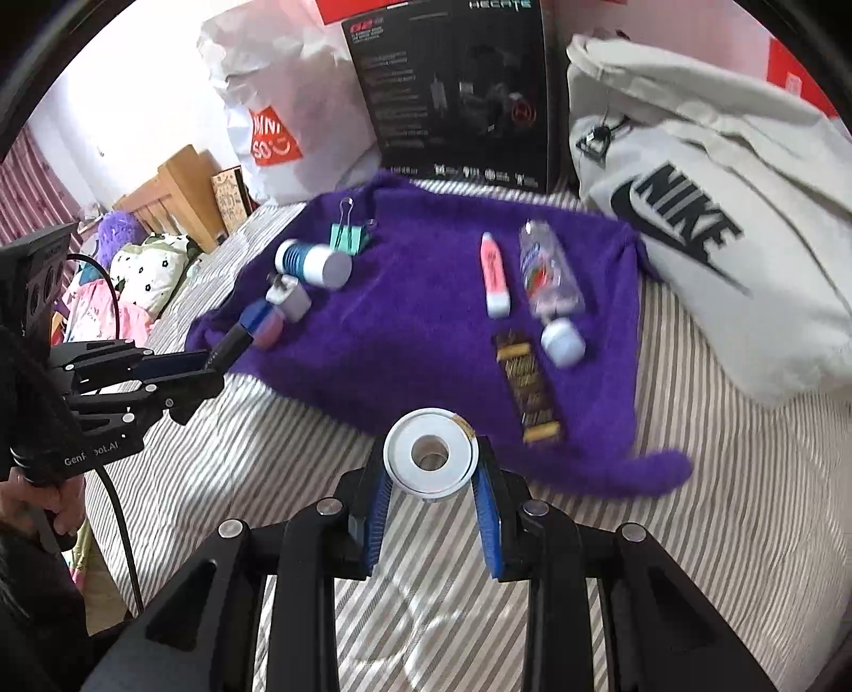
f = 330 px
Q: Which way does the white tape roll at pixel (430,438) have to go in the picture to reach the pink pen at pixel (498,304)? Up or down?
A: up
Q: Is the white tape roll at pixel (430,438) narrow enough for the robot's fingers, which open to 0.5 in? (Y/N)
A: N
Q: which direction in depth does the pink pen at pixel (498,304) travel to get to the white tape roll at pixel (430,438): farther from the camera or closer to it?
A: closer
